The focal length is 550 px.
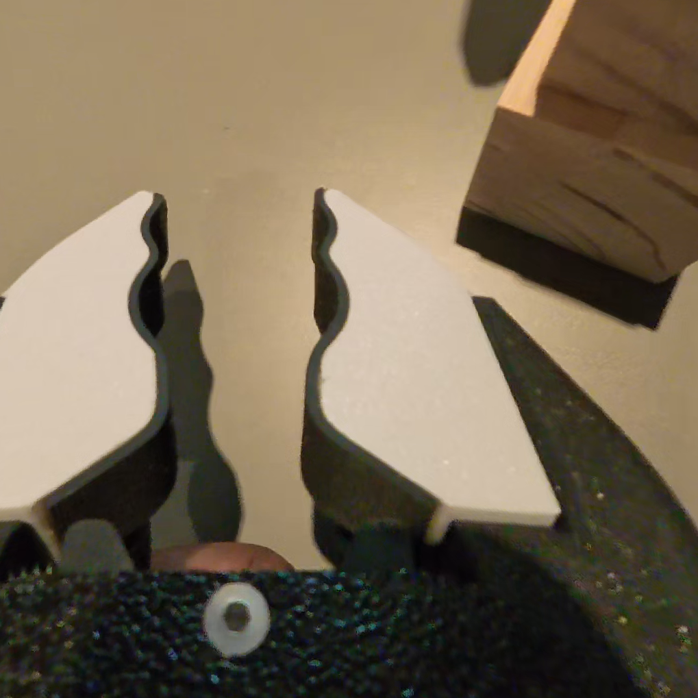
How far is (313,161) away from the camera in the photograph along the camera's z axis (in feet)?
0.540

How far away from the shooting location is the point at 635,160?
0.112 m

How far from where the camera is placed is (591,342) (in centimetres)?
15.4

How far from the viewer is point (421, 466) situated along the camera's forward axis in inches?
2.93

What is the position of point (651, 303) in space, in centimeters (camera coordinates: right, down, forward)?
(7.3, -1.3, 15.5)

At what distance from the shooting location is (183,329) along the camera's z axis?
157 mm

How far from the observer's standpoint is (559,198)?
0.136 m

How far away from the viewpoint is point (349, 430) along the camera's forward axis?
7.6cm

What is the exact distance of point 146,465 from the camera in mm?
71

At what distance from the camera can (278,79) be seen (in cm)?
17.0

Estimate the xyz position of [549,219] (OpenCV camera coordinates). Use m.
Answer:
(0.048, -0.034, 0.147)

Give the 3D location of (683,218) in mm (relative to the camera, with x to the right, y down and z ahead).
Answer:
(66, -28, 124)
